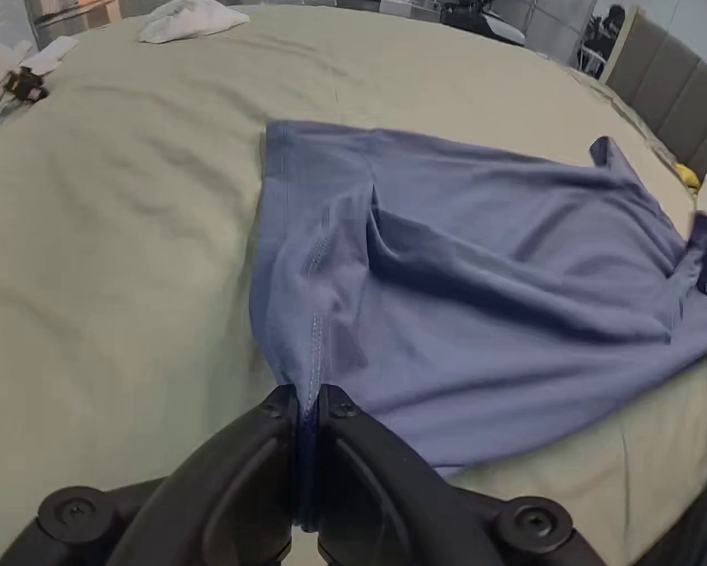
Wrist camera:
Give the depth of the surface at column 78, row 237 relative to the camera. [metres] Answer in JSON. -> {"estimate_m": 0.189}
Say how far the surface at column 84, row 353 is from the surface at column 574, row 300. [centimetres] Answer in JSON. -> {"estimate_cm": 36.2}
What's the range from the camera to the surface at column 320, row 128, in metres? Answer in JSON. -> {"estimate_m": 0.288}
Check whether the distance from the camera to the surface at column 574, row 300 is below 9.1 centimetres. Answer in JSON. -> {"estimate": false}
